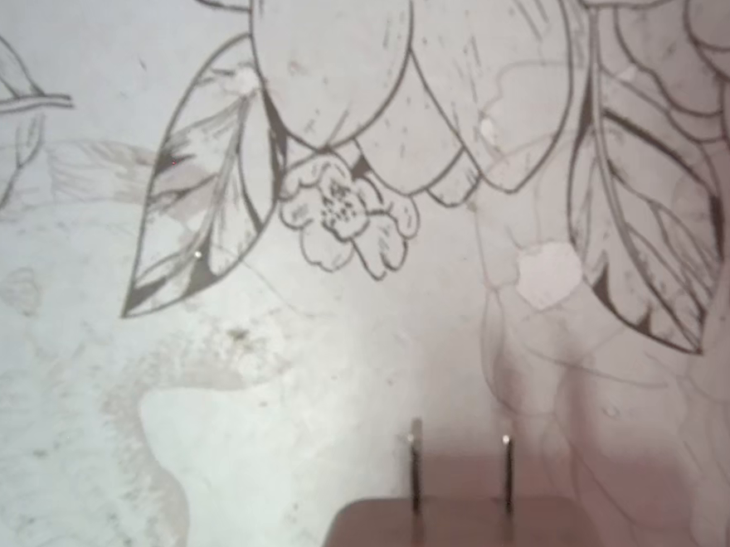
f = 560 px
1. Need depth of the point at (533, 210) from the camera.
0.098 m.
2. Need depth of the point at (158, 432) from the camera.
0.115 m.
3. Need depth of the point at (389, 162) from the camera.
0.102 m.
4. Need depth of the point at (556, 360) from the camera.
0.099 m.
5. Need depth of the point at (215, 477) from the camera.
0.113 m.
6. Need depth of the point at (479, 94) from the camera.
0.098 m.
